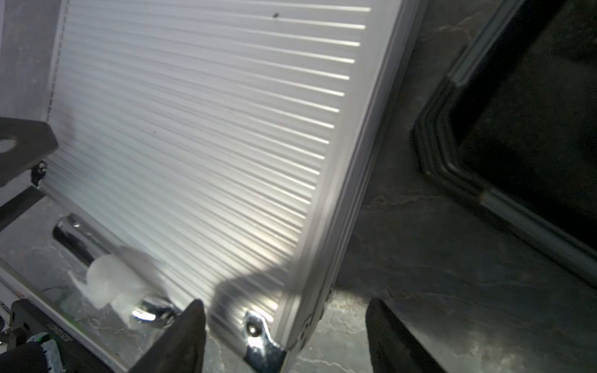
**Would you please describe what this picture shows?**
A silvery panel with parallel ridges rests on a grey marbled surface, with a shiny cylindrical object partly wrapped in something whitish beside it, a dark-framed object at the right, and dark gripper fingers at the bottom edge.

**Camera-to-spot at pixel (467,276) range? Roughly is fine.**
Approximately 12 cm.

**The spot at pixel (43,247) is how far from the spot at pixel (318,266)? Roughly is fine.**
Approximately 37 cm.

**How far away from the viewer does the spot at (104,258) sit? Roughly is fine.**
Approximately 11 cm.

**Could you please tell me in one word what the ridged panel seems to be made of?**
Metal

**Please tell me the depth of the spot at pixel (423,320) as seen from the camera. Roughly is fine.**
Approximately 13 cm.

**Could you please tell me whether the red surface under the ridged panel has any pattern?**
It's grey, with faint marbled veins.

